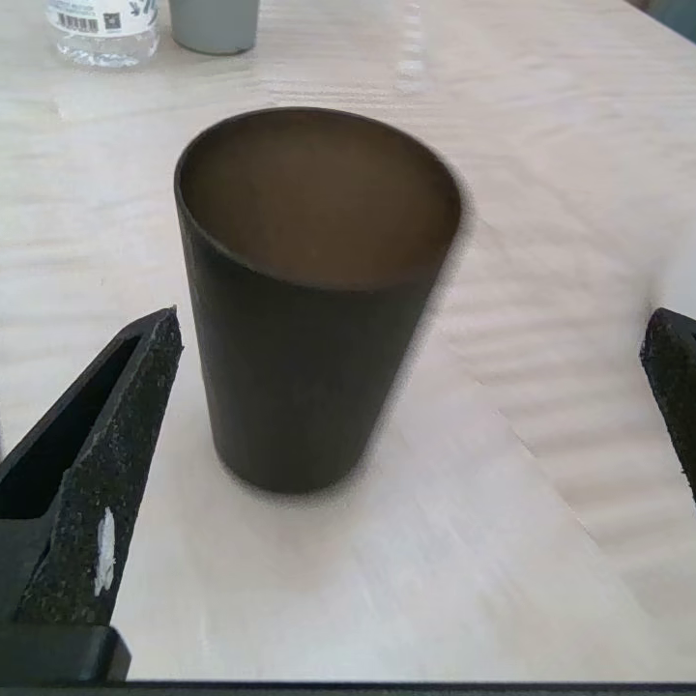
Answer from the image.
What's the overall length of the dark tapered cup located at (318, 199)? (in m) -> 0.116 m.
Can you tell how far the dark tapered cup located at (318, 199) is from the camera? (in m) -> 0.200 m.
